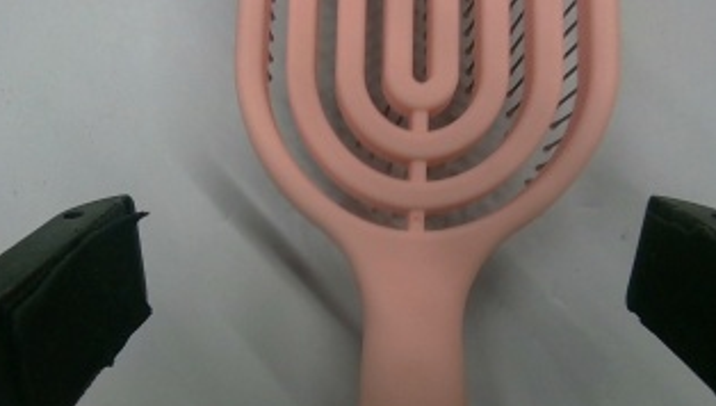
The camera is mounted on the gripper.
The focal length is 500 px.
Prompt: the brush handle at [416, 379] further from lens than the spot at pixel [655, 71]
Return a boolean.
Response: false

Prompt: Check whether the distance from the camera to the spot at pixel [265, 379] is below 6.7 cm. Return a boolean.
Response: false

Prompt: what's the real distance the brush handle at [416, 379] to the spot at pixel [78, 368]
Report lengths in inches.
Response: around 2.3 in

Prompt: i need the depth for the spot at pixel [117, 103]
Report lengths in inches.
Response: around 5.1 in

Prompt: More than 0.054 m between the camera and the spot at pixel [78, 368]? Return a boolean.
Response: true

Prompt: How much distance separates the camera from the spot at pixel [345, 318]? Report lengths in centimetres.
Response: around 12.1 cm

